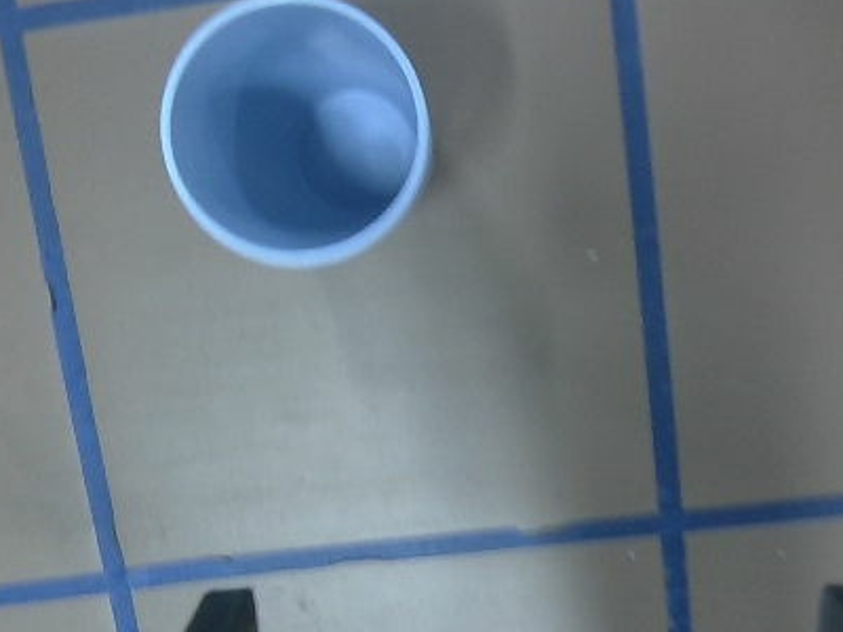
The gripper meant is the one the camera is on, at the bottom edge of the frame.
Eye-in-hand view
### TCP to the cup, side/vertical/depth components?
left: 8.6 cm; up: 8.8 cm; forward: 25.3 cm

